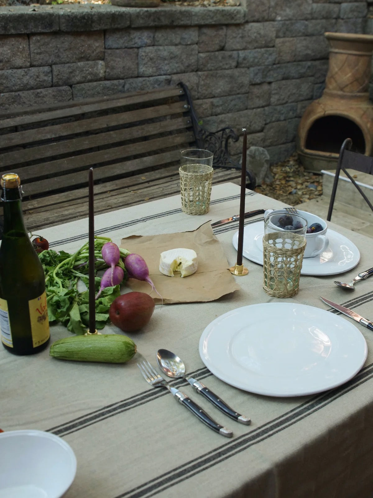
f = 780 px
The distance from the camera to the brown parchment paper is 1.53m.
Along the camera's viewing axis, the silver fork seen at x=181, y=397 is 1.21m out.
From the look of it, the green zucchini is 1.28m from the camera.
The segment joining the brown parchment paper seen at x=190, y=285 and the green zucchini seen at x=95, y=348 has a length of 0.31m.
The distance from the camera to the silver spoon seen at x=178, y=371 is 1.27m.
